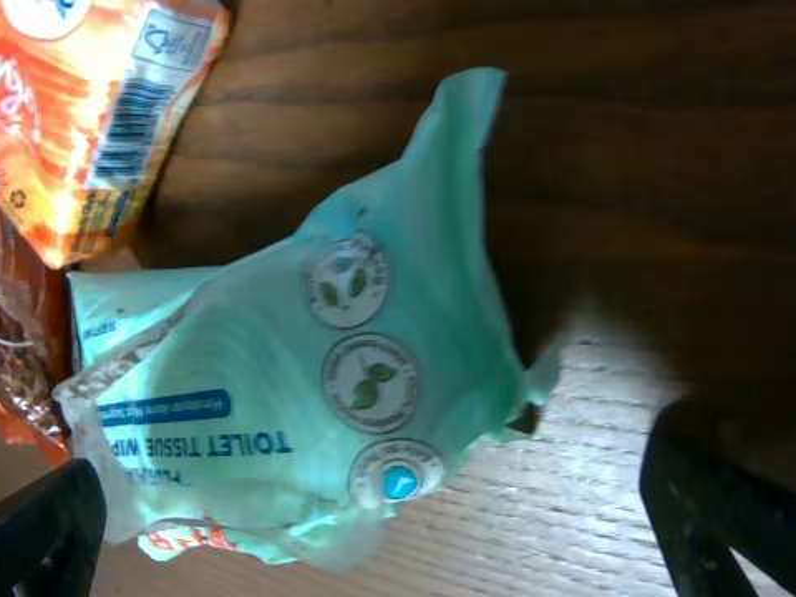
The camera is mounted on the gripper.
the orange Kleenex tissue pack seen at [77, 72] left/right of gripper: Left.
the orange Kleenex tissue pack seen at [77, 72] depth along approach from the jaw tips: 4 centimeters.
